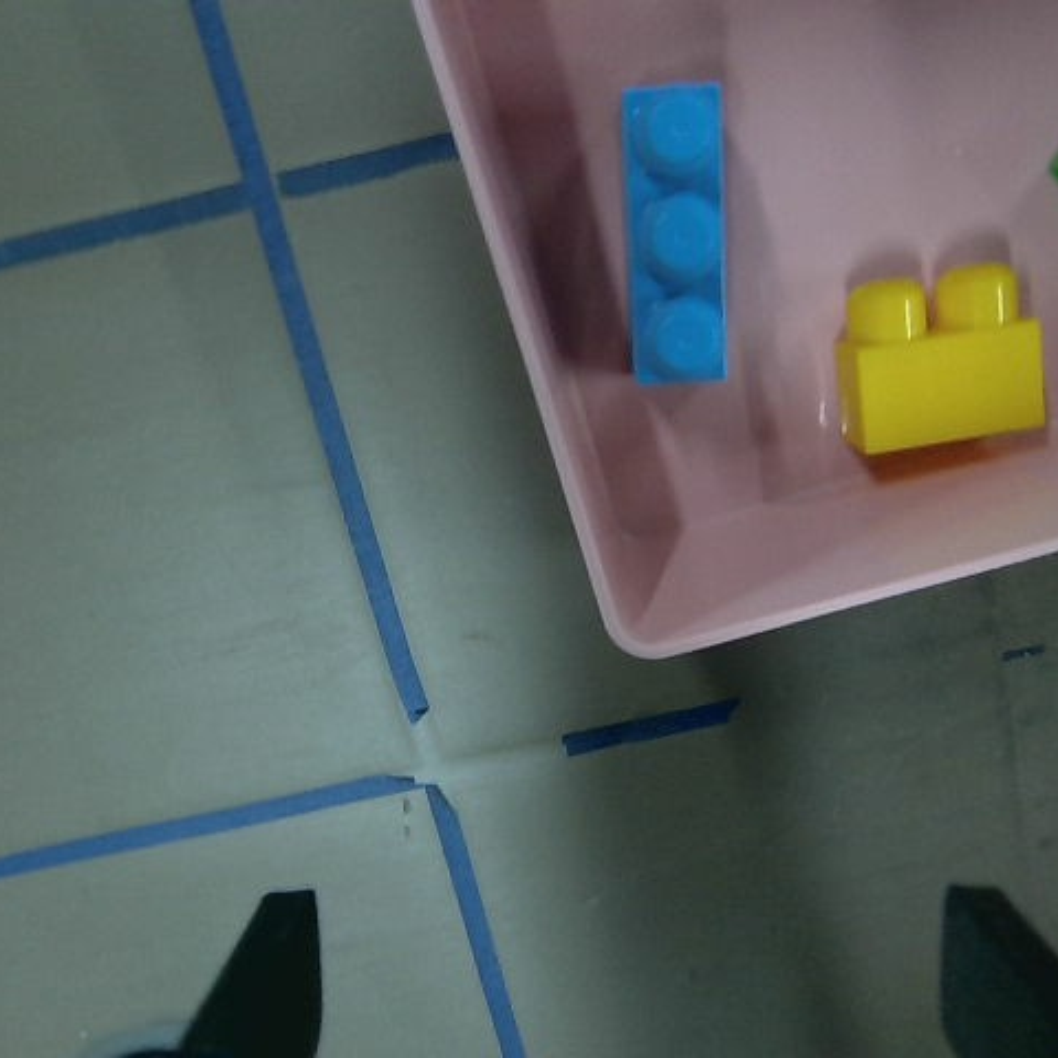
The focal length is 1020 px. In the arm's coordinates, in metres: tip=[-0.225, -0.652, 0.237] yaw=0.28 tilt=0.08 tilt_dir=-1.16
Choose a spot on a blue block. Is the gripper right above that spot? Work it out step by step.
Blue block: pixel (675, 236)
Spot straight below the gripper: (585, 558)
Error right in the image ≈ 0.027 m
Error up in the image ≈ 0.116 m
Image right, in the arm's axes = (cos(yaw), sin(yaw)) = (cos(0.28), sin(0.28)) = (0.961, 0.276)
Image up, in the arm's axes = (-sin(yaw), cos(yaw)) = (-0.276, 0.961)
Move = error right × image right + error up × image up = 0.027 × (0.961, 0.276) + 0.116 × (-0.276, 0.961) = (-0.006, 0.119) m
Target = tip + move = (-0.225, -0.652) + (-0.006, 0.119) = (-0.231, -0.533) m
Distance to move = √((-0.006)² + 0.119²) = 0.119 m
Lined up (within 0.02 m)? 0.119 ≥ 0.02, so no
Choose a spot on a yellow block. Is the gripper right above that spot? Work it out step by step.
Yellow block: pixel (964, 375)
Spot straight below the gripper: (585, 558)
Error right in the image ≈ 0.130 m
Error up in the image ≈ 0.070 m
Image right, in the arm's axes = (cos(yaw), sin(yaw)) = (cos(0.28), sin(0.28)) = (0.961, 0.276)
Image up, in the arm's axes = (-sin(yaw), cos(yaw)) = (-0.276, 0.961)
Move = error right × image right + error up × image up = 0.130 × (0.961, 0.276) + 0.070 × (-0.276, 0.961) = (0.106, 0.103) m
Target = tip + move = (-0.225, -0.652) + (0.106, 0.103) = (-0.119, -0.549) m
Distance to move = √(0.106² + 0.103²) = 0.148 m
Lined up (within 0.02 m)? 0.148 ≥ 0.02, so no
